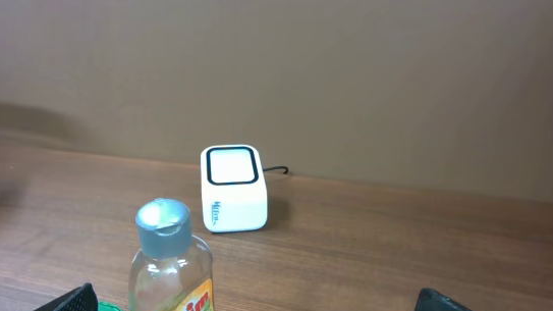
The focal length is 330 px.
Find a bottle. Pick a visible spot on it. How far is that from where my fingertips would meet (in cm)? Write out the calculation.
Where the fingertips would meet: pixel (254, 304), depth ≈ 9.5 cm
Bottle: pixel (171, 283), depth ≈ 19.9 cm
Forward = object depth - fingertip depth = 19.9 - 9.5 = 10.4 cm
Right of the fingertips ≈ -5.0 cm
Down from the fingertips ≈ 2.6 cm
Total distance = √(forward² + right² + down²) = √(10.4² + (-5.0)² + 2.6²) = 11.8 cm
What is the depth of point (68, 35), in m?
0.642
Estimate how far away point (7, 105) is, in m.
0.755
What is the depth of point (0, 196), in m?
0.561
